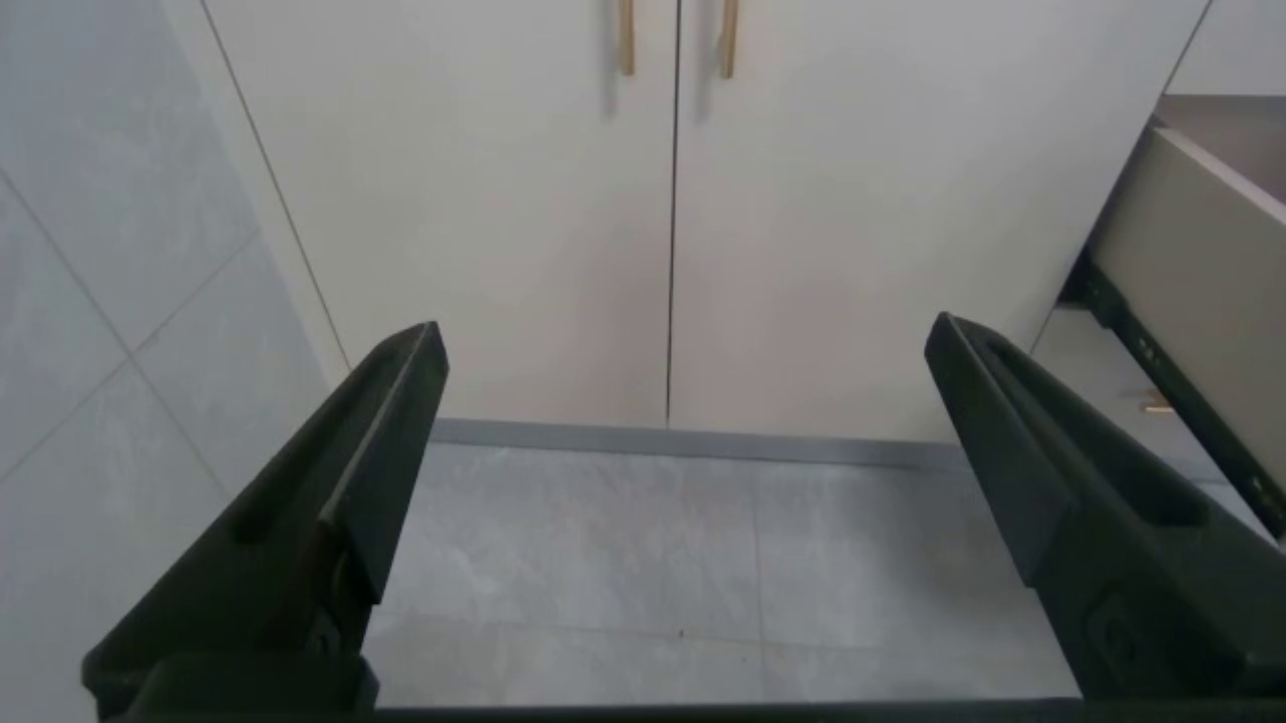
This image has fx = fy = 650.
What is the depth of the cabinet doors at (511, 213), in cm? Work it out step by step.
True size ≈ 41.2 cm
Edge pixels: (290, 213), (670, 213)
Apparent size = 670 - 290 = 380 px
Distance = focal length × true size / apparent size = 650 × 41.2 / 380 = 70.5 cm
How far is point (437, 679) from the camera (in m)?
0.777
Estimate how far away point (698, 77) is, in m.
0.573
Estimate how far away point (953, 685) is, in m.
0.760
